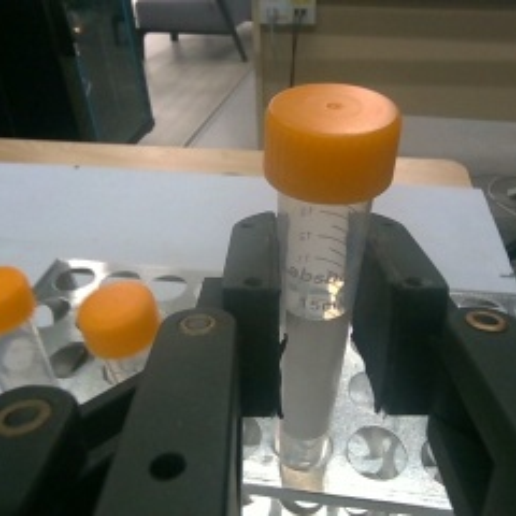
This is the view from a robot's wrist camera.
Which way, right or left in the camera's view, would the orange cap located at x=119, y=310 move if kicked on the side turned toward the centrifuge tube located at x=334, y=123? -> Left
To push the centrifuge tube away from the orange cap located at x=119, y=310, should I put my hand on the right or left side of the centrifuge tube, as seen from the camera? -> Left
